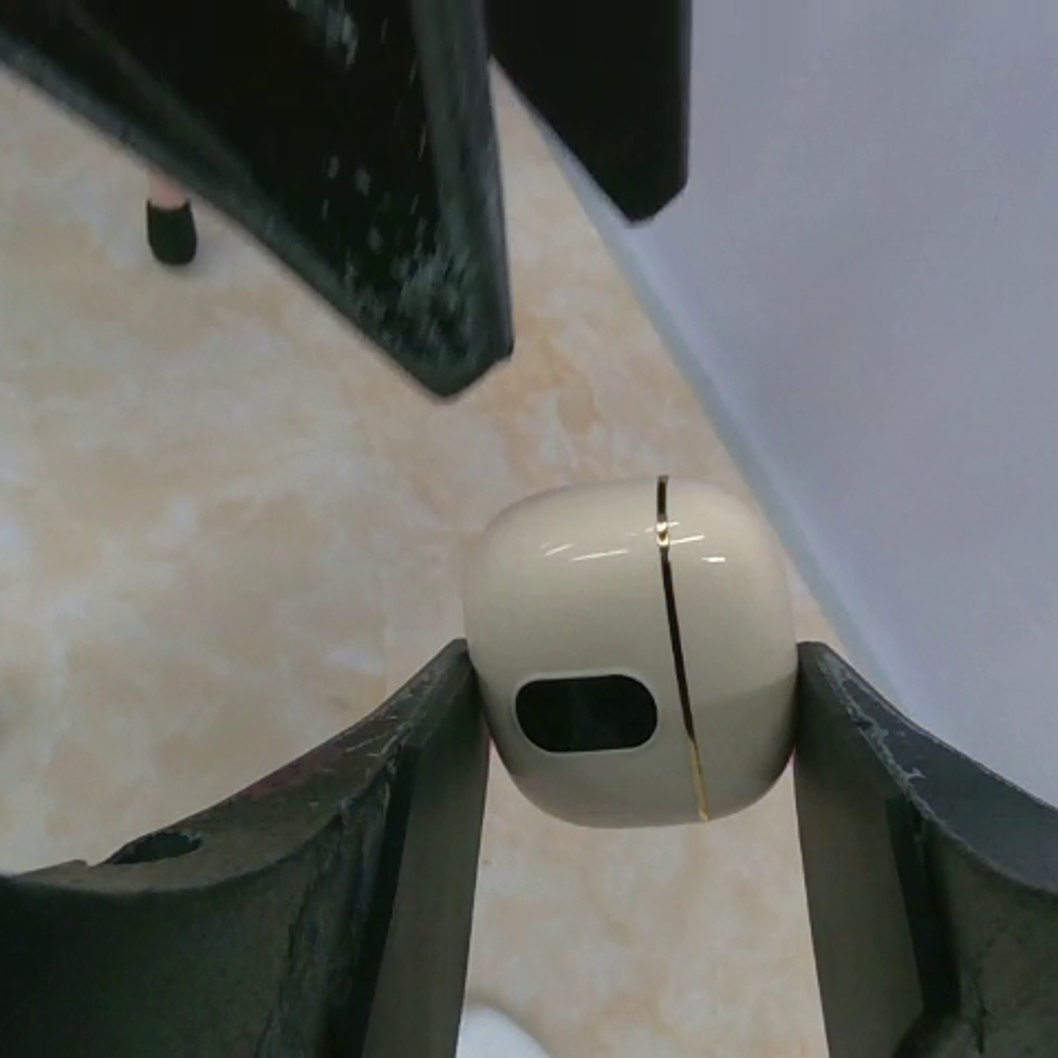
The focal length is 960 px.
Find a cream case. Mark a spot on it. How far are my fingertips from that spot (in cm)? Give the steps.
Where the fingertips would meet: pixel (647, 667), depth ≈ 14.9 cm
Cream case: pixel (631, 583), depth ≈ 12.0 cm
Forward = object depth - fingertip depth = 12.0 - 14.9 = -2.9 cm
Right of the fingertips ≈ -0.1 cm
Down from the fingertips ≈ -1.5 cm
Total distance = √(forward² + right² + down²) = √((-2.9)² + (-0.1)² + (-1.5)²) = 3.3 cm
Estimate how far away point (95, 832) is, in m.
0.32
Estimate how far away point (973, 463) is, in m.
0.50
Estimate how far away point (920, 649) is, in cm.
56.0
